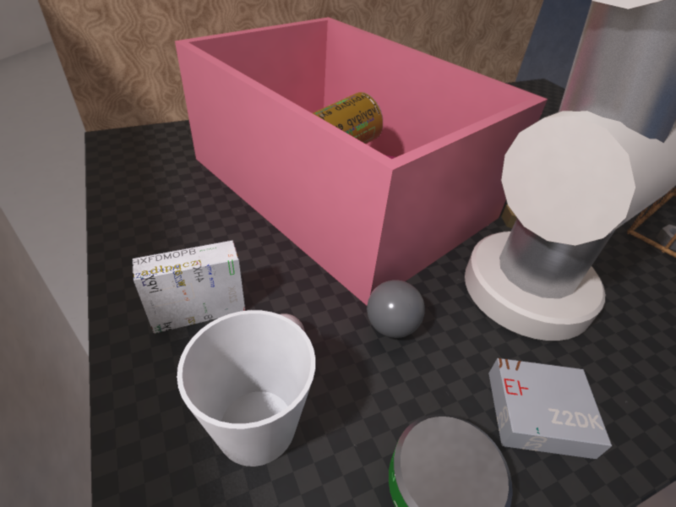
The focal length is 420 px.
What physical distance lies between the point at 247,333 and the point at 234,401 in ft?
0.244

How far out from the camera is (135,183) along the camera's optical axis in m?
0.590

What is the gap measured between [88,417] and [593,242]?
1.005 metres

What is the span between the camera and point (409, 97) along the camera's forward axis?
602mm

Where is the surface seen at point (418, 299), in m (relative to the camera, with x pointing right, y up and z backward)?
(0.077, -0.044, -0.398)

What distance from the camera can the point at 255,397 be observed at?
362 mm

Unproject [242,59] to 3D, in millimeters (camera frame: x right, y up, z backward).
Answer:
(-137, 277, -597)

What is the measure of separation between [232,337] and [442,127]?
1.376 ft

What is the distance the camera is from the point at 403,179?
0.357 meters

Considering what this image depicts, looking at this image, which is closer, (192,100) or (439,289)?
(439,289)

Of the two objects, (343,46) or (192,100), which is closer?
(192,100)

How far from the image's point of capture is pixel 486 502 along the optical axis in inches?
11.21

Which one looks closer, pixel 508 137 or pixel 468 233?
pixel 508 137

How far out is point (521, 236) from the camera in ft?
1.371

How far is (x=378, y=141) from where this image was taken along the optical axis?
68.7 centimetres

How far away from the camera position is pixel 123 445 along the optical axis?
32.9 cm

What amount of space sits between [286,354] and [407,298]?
128 mm
